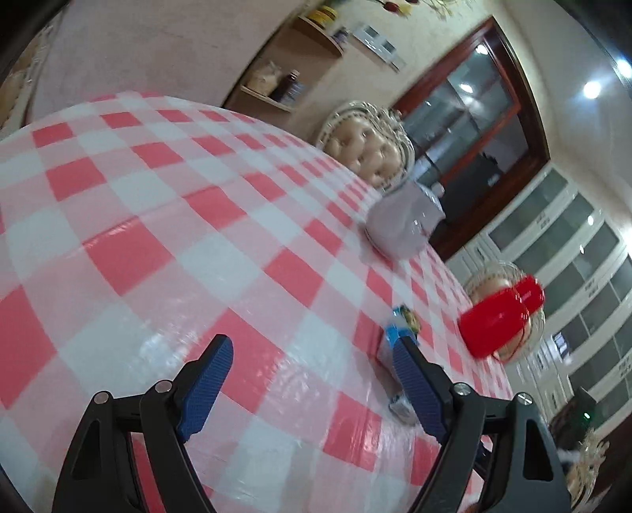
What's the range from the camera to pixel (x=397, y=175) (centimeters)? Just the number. 117.1
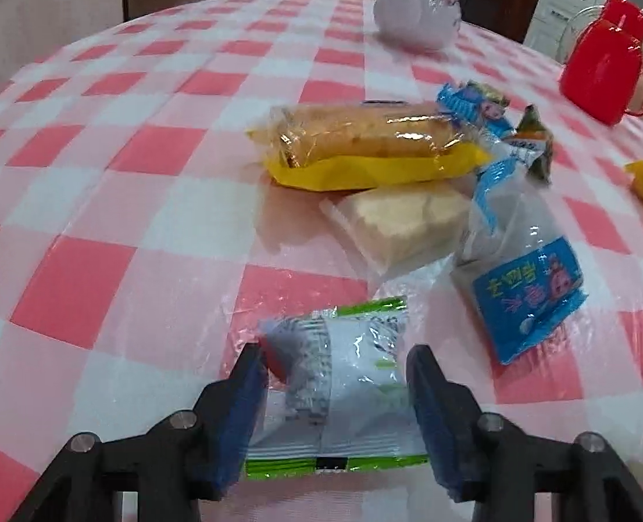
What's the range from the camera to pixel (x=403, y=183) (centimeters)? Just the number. 17.8
